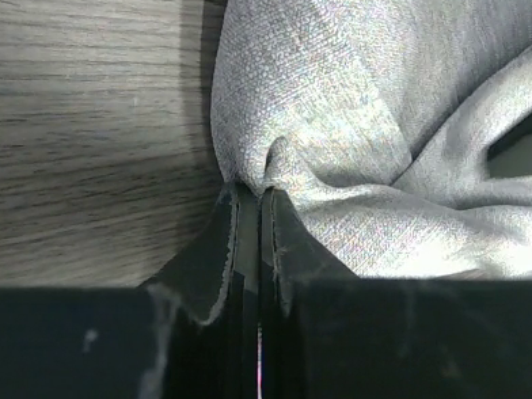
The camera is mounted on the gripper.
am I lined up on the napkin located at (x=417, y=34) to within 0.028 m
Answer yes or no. no
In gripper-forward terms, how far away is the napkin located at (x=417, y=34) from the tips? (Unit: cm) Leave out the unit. 6.3
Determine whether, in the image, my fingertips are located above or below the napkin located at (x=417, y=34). below
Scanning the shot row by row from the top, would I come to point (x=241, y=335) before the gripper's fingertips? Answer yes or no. no
